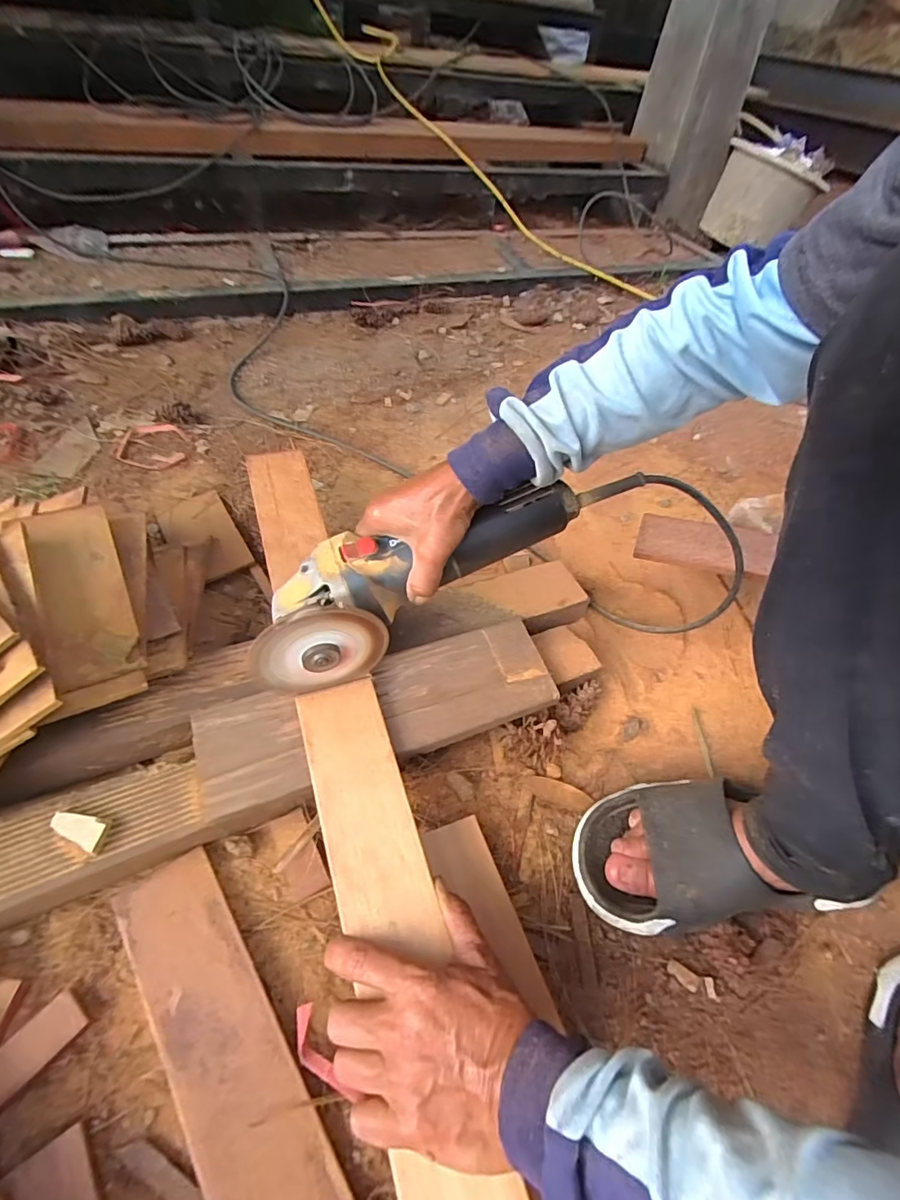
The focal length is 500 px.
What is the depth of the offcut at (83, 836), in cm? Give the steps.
Endpoints: (52, 817), (102, 842)
True span ≈ 4.1 cm
Span in the image = √((102 - 52)² + (842 - 817)²) = 56 px
Depth = focal length · true span / span in the image = 500 · 4.1 / 56 = 36.6 cm
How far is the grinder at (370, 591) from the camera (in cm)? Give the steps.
Endpoints: (255, 673), (642, 476)
True span ≈ 36.0 cm
Span in the image = √((642 - 255)² + (673 - 476)²) = 434 px
Depth = focal length · true span / span in the image = 500 · 36.0 / 434 = 41.5 cm
